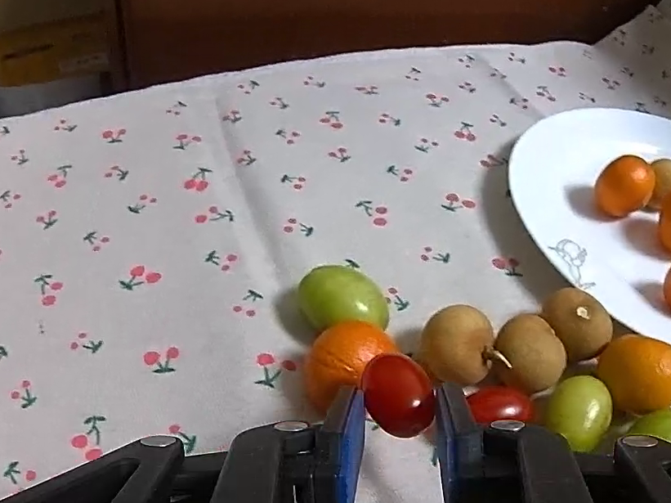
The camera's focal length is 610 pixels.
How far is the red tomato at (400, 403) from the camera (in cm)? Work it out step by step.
Physical span ≈ 2.2 cm
Opposite edges: (389, 353), (408, 438)
Span in the image = √((408 - 389)² + (438 - 353)²) = 87 px
Distance = focal length · physical span / span in the image = 610 · 2.2 / 87 = 15.4 cm
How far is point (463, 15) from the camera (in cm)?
44.5
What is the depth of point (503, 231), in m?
0.291
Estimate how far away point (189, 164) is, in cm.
29.8
